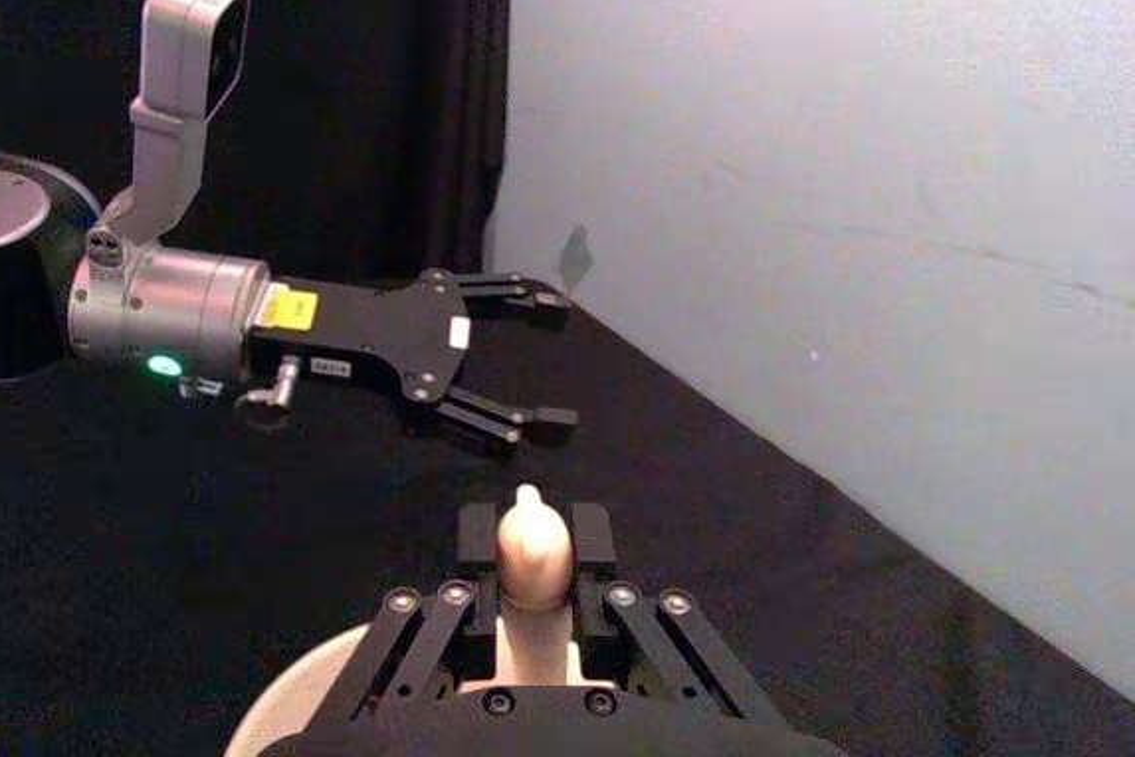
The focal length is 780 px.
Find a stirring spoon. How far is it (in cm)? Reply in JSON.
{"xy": [533, 547], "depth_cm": 14.6}
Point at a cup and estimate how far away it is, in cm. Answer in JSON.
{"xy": [266, 718], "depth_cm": 22.8}
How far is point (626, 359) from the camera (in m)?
0.697
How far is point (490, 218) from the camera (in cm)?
103.3
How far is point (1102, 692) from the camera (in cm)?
35.5
